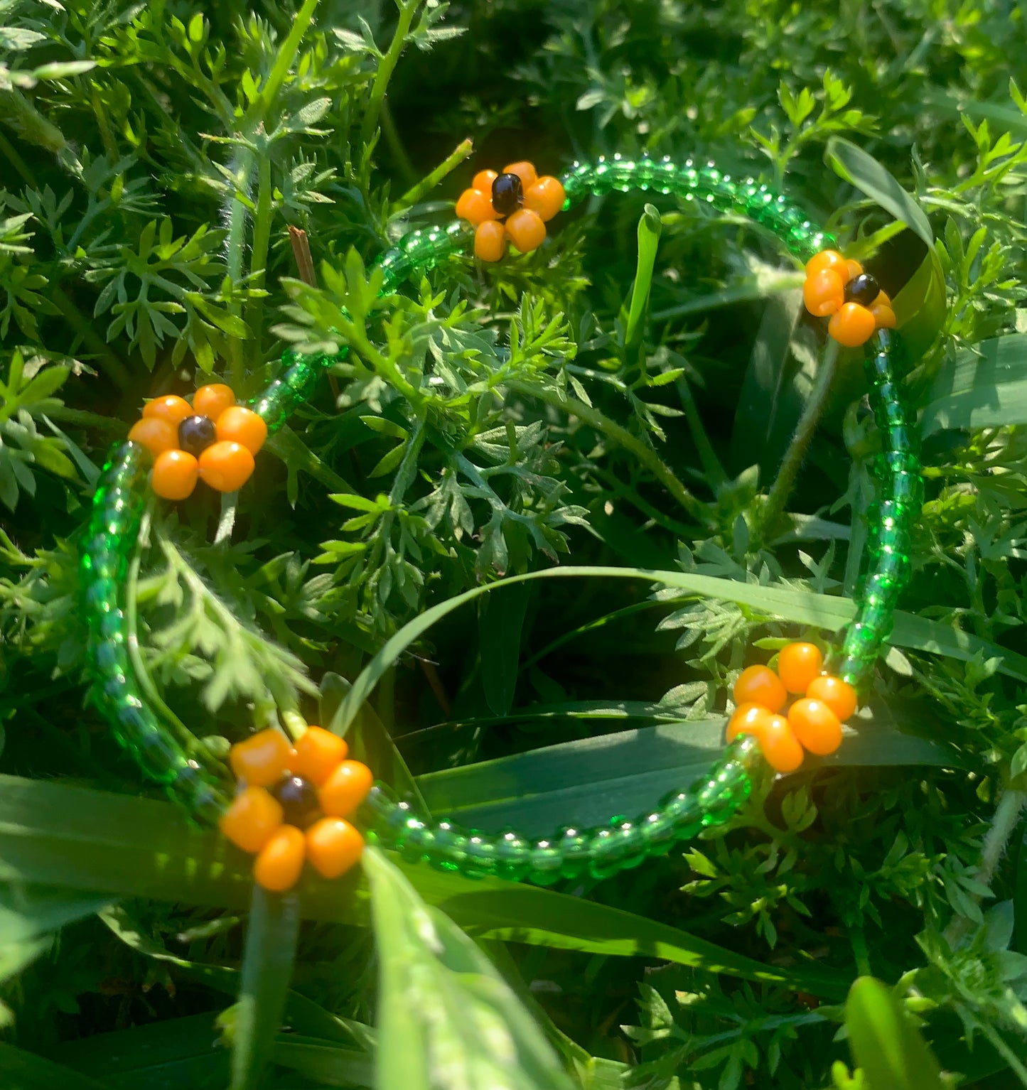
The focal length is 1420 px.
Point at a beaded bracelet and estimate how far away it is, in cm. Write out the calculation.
Pixel: (316, 764)
Opposite edges: (126, 745), (898, 379)
Apparent span = √((898 - 126)² + (745 - 379)²) = 854 px
Real span ≈ 6.2 cm
Distance = focal length · real span / apparent span = 1420 · 6.2 / 854 = 10.3 cm
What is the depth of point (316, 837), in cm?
9.5
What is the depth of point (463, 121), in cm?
13.8
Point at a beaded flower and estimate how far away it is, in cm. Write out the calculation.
Pixel: (296, 806)
Opposite edges: (296, 882), (306, 730)
Apparent span = √((306 - 296)² + (882 - 730)²) = 152 px
Real span ≈ 1.0 cm
Distance = focal length · real span / apparent span = 1420 · 1.0 / 152 = 9.3 cm
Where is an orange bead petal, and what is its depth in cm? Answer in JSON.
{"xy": [280, 860], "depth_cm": 9.4}
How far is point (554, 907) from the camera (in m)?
0.10
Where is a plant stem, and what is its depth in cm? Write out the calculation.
Pixel: (800, 442)
Opposite edges: (761, 540), (837, 343)
Apparent span = √((837 - 761)² + (540 - 343)²) = 211 px
Real span ≈ 1.7 cm
Distance = focal length · real span / apparent span = 1420 · 1.7 / 211 = 11.4 cm
